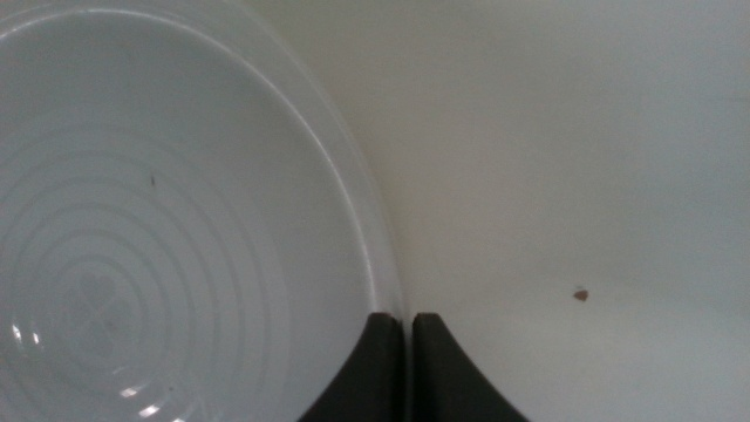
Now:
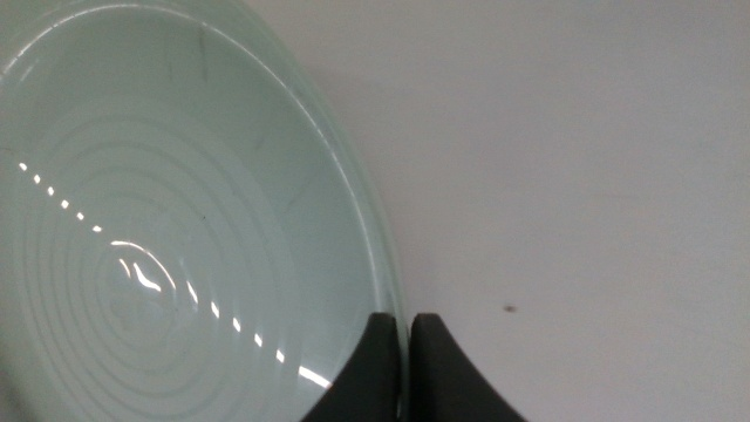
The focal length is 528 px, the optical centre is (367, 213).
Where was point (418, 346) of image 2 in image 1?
on the gripper
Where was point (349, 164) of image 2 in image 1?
[302, 69]
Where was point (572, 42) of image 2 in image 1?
out of view
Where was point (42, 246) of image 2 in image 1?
out of view
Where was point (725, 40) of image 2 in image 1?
out of view
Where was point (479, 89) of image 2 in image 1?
out of view
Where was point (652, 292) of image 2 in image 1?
out of view
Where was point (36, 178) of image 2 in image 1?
out of view
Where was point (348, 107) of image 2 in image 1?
out of view
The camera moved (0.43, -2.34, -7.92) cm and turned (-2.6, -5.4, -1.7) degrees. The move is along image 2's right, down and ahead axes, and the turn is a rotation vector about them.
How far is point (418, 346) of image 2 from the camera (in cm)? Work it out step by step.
Match in image 1: it moves with the camera, so can't triangulate
Depth by eye ≈ 9.9 cm
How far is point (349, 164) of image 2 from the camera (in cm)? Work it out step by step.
Match in image 1: (302, 69)
Lens distortion: small
Without the rotation = (302, 69) rotated by (2.6, 5.4, 1.7) degrees = (356, 43)
Disparity in y = 43 - 164 = -121 px
Pixels from centre = 43 - 213 = -170 px
Depth = (focal length · move down - pixels from centre · move ahead) / disparity = (528 · (-2.34) - (-170) · (-7.92)) / (-121) = (-1235.52 - 1346.4) / (-121) = -2581.92 / (-121) = 21.3 cm
